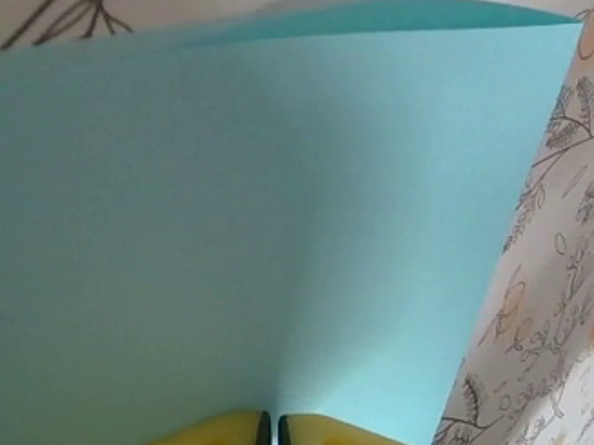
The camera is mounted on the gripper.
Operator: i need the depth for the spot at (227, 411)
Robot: 8.5 cm
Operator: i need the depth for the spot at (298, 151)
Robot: 7.3 cm
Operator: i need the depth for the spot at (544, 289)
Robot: 17.7 cm
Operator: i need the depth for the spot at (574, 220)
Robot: 17.4 cm
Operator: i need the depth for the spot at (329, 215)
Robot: 8.1 cm
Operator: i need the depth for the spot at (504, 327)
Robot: 16.5 cm
